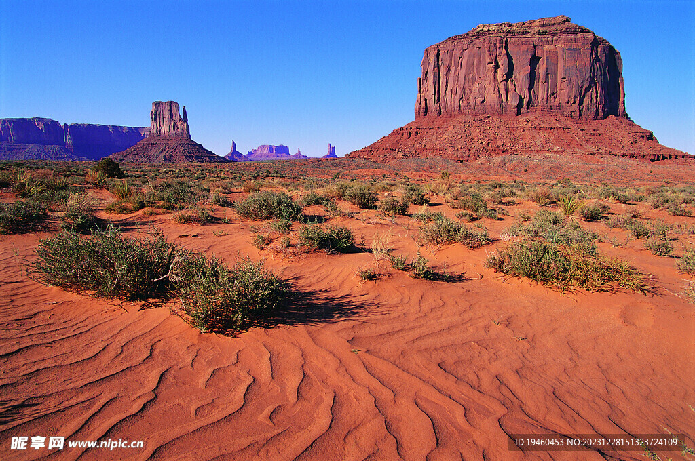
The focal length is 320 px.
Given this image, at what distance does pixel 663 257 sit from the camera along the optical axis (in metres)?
6.00

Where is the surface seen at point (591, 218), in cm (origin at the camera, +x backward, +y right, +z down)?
(-959, 725, -35)

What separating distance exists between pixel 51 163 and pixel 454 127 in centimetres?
6287

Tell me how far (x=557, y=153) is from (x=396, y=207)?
49.7 metres

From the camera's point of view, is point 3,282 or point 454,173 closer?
point 3,282

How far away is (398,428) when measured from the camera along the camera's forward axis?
2.15 meters

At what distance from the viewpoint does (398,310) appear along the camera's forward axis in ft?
12.7

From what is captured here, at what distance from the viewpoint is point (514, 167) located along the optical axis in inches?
1700

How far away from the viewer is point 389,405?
2.35 meters

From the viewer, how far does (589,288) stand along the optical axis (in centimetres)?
437

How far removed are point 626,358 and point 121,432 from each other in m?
4.36

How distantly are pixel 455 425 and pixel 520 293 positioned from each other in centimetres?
285

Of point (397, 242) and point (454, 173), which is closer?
point (397, 242)

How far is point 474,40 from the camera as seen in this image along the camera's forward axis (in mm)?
66062

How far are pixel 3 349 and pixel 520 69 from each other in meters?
76.6

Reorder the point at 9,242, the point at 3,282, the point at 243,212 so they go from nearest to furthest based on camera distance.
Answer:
the point at 3,282 < the point at 9,242 < the point at 243,212

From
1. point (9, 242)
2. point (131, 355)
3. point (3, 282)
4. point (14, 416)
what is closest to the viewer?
point (14, 416)

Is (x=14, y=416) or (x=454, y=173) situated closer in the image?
(x=14, y=416)

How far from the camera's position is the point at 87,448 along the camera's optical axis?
6.11ft

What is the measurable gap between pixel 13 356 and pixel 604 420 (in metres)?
4.60

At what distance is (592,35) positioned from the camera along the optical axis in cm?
6144

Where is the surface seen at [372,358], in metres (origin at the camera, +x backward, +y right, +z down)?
(-2.91, 0.22, 1.16)

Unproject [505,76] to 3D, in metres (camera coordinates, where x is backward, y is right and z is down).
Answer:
(-61.91, 30.42, -29.64)
